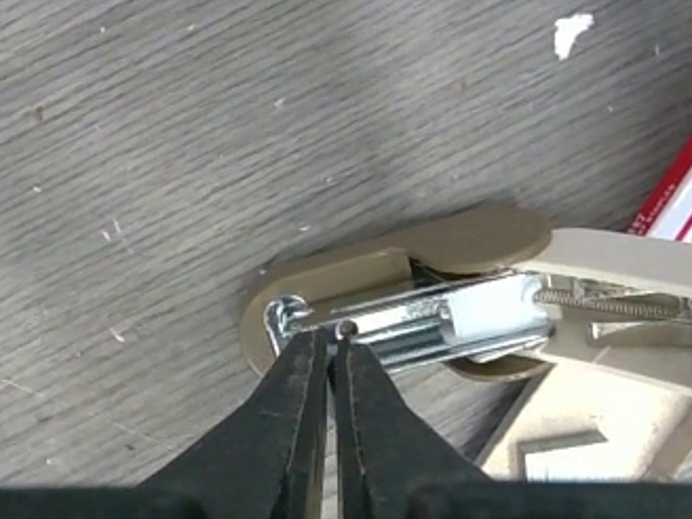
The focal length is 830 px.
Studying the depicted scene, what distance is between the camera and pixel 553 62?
6.93 inches

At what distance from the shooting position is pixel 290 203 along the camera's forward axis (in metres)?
0.177

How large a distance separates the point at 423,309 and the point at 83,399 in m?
0.078

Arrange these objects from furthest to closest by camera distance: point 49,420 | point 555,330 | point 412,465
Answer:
point 49,420 > point 555,330 > point 412,465

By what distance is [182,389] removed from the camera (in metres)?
0.183

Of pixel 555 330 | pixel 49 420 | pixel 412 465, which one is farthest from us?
pixel 49 420

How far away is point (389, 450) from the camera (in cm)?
9.2

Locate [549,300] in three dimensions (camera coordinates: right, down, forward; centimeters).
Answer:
(3.9, 0.8, 15.9)

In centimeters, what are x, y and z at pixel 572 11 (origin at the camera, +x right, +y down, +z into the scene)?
(4.8, -5.2, 17.4)

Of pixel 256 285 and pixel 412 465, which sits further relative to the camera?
pixel 256 285

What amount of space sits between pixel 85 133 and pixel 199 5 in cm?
3.5

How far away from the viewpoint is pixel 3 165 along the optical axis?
17.1 cm

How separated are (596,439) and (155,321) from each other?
4.01 inches

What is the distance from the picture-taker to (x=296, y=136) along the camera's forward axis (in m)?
0.175

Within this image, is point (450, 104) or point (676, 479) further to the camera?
point (676, 479)

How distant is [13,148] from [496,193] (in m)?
0.102

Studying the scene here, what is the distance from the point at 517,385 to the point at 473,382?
0.033ft

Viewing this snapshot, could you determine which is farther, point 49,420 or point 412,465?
point 49,420

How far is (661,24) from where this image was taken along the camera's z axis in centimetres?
17.6

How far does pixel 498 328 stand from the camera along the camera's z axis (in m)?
0.162

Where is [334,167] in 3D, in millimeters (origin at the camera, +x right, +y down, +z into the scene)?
(-2, -19, 176)

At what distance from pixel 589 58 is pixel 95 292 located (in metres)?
0.117

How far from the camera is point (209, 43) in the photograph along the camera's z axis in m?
0.170
